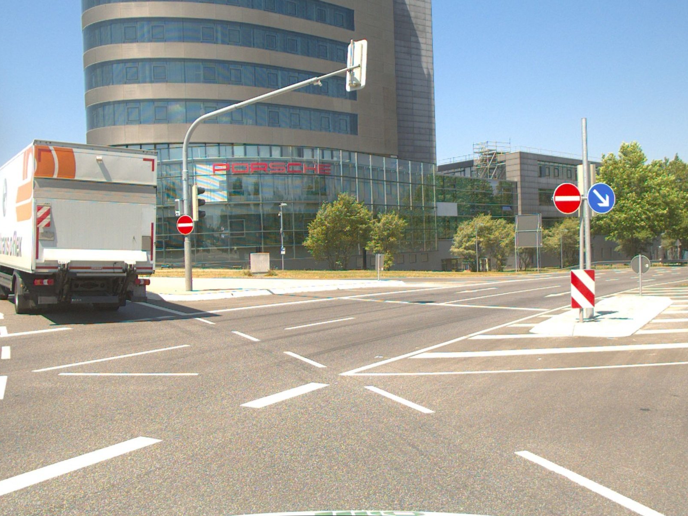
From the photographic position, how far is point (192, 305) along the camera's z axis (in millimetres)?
19298

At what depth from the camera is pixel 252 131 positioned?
65517 mm

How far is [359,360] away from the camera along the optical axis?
10292 millimetres

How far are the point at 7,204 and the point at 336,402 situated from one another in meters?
14.7

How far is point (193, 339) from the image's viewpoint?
12532mm

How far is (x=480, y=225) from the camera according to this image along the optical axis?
68109mm

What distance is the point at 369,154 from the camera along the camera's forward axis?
249ft

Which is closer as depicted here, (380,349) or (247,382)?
(247,382)

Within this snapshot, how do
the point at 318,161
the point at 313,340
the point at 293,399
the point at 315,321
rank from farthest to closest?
the point at 318,161 > the point at 315,321 > the point at 313,340 > the point at 293,399

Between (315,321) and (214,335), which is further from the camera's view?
(315,321)

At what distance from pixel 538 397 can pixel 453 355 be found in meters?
3.40

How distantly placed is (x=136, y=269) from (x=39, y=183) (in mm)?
2482

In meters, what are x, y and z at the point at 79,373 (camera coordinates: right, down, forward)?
(-3.47, 1.44, 9.06)

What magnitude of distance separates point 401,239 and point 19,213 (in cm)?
4236

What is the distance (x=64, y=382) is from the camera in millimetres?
8435

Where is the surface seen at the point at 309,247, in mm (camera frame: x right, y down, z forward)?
(-2588, -787, 52220)

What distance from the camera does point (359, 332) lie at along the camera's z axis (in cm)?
1392

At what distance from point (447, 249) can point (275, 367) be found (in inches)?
2659

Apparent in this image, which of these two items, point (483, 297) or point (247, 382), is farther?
point (483, 297)

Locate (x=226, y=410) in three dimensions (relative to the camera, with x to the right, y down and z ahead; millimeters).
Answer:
(-1179, 1465, 6983)

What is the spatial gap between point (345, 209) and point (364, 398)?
43529mm

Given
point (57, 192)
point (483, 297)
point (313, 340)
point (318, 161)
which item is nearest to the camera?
point (313, 340)

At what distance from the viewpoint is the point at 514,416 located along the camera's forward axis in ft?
21.8
